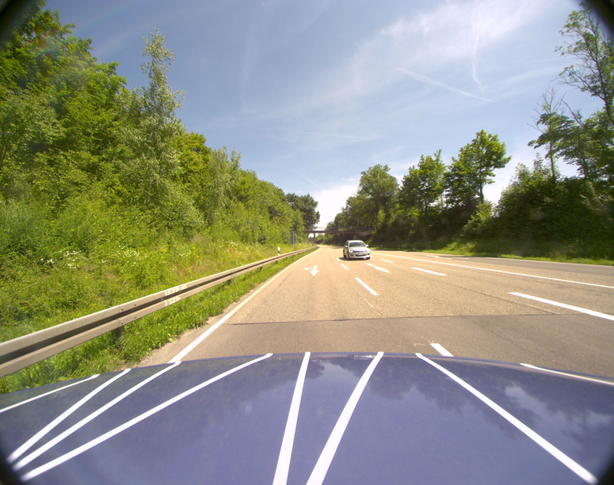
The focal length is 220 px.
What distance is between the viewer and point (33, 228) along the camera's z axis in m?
5.94

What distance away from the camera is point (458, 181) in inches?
1108

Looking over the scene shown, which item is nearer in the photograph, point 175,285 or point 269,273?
point 175,285

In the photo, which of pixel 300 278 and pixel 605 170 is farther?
pixel 605 170

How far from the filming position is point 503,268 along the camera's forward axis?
1107cm

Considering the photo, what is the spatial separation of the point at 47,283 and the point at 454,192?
1398 inches

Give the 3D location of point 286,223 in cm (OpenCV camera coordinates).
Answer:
(-479, -481, 4768)

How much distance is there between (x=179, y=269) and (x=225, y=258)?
4.20 metres

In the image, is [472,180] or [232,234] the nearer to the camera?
[232,234]

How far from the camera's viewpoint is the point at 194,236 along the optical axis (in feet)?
50.0

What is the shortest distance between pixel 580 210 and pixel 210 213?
29.0m

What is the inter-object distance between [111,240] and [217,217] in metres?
12.8

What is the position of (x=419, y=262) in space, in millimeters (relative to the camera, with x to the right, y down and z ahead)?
(7869, 1252, 15247)

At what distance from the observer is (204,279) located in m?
10.2

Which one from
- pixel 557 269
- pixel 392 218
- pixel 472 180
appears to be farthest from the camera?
pixel 392 218

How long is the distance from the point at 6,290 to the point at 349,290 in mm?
8483

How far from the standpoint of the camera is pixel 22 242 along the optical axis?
18.8 ft

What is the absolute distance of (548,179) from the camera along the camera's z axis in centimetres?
2001

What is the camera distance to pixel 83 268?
6611 millimetres

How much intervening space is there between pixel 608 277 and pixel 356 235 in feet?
200

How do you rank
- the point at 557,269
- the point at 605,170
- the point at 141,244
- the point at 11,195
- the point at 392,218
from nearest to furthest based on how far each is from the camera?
1. the point at 11,195
2. the point at 141,244
3. the point at 557,269
4. the point at 605,170
5. the point at 392,218

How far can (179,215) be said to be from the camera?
46.4 ft

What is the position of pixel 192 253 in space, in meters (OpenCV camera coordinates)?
(-5.87, 0.43, 10.95)
